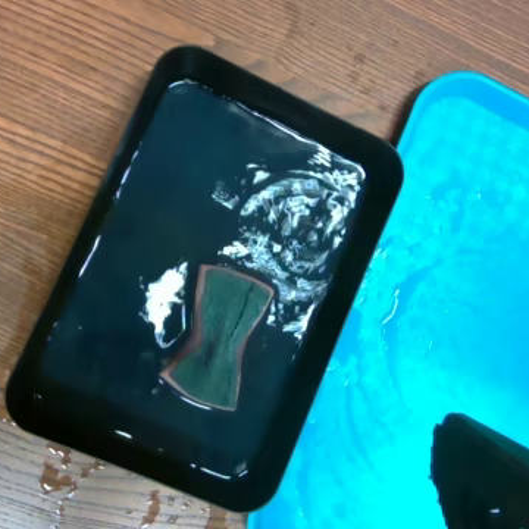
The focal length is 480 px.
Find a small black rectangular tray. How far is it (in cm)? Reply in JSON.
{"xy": [85, 418], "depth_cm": 33.4}
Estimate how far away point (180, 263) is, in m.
0.345
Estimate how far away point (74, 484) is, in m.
0.333
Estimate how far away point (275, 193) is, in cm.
35.6
